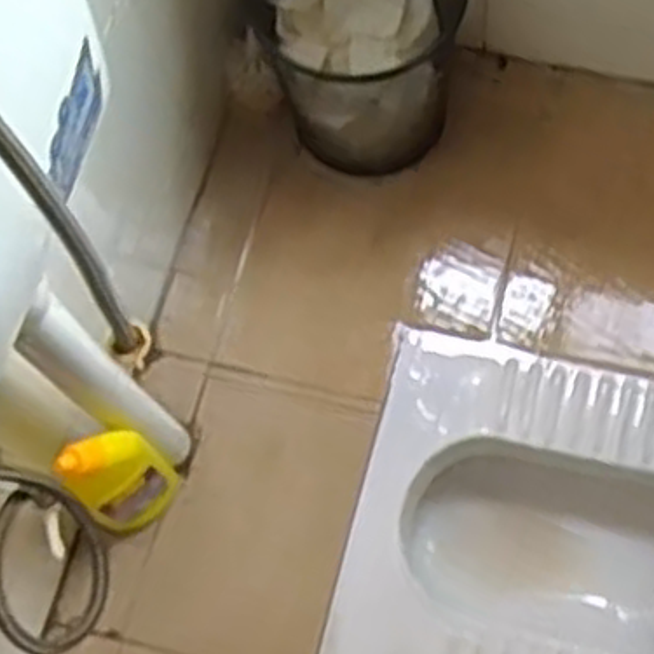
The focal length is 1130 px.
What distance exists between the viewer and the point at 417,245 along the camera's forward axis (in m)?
1.26

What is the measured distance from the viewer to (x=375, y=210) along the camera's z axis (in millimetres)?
1263

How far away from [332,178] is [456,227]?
0.15 m

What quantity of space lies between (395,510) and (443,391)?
0.429ft

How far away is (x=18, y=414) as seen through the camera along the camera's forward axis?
3.228 ft

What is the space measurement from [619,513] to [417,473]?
26.7cm

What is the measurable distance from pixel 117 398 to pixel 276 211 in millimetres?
386

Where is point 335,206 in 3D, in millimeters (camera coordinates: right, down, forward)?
(10, -135, 1260)

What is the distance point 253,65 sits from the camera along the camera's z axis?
1221 mm

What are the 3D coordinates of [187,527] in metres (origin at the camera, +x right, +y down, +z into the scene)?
(-0.139, 0.201, 1.175)

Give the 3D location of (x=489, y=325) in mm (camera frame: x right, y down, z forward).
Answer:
(176, -2, 1216)

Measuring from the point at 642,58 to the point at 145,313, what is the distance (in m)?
0.62

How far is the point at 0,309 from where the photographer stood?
672 millimetres

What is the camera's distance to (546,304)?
48.11 inches

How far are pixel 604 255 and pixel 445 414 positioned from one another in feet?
0.85

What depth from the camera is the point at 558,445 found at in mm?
1160

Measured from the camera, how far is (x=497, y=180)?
126.3cm

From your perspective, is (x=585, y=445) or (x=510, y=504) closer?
(x=585, y=445)

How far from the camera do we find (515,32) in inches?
48.26

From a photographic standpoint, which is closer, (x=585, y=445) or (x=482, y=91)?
(x=585, y=445)
